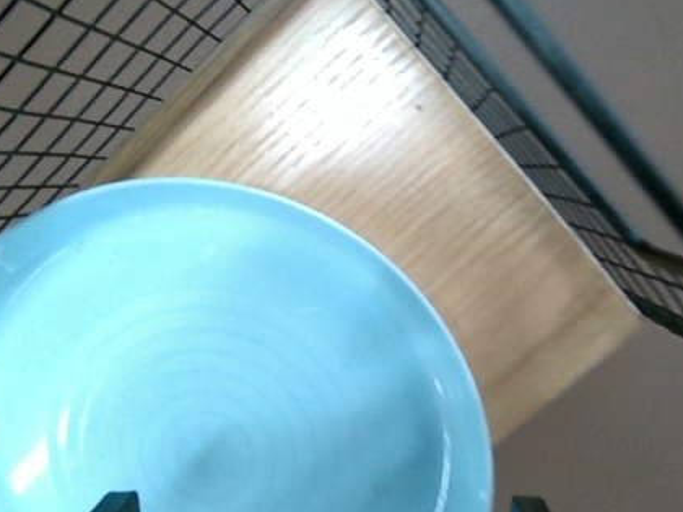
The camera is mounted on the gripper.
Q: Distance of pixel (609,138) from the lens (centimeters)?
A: 10.2 cm from the camera.
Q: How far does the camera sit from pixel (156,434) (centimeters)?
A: Roughly 20.3 cm.
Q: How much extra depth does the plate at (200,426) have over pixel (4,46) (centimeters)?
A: My estimate is 4.2 cm.
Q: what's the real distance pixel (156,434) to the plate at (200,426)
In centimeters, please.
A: approx 1.5 cm
